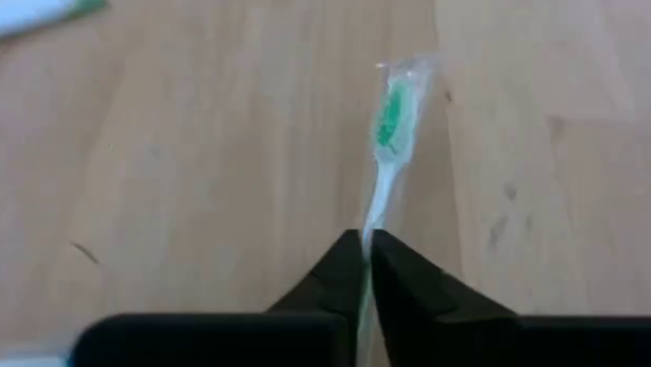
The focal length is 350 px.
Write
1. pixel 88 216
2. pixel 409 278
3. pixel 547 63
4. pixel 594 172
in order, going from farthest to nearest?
pixel 547 63 > pixel 594 172 > pixel 88 216 > pixel 409 278

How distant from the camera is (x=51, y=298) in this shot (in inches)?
4.15

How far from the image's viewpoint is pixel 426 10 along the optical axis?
0.166 m

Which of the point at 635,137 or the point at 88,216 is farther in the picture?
the point at 635,137

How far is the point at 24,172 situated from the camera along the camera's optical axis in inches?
4.73

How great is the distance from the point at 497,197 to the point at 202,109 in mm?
120

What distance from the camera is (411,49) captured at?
0.155 m

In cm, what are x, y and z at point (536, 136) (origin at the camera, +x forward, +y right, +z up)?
(14.2, 8.9, 2.0)

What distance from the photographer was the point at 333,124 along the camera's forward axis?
13.7 cm

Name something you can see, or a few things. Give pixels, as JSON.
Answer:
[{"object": "wrapped green toothbrush", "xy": [387, 139]}]

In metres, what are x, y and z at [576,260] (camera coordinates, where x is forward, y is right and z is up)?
(0.123, 0.092, -0.028)

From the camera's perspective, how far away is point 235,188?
0.406 ft

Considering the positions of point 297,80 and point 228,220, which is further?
point 297,80

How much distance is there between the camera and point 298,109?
139 millimetres

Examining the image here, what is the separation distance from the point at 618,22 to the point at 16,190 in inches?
10.88

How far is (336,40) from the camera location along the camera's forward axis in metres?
0.154

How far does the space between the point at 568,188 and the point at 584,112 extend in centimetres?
4.1

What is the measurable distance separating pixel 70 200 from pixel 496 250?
150 mm
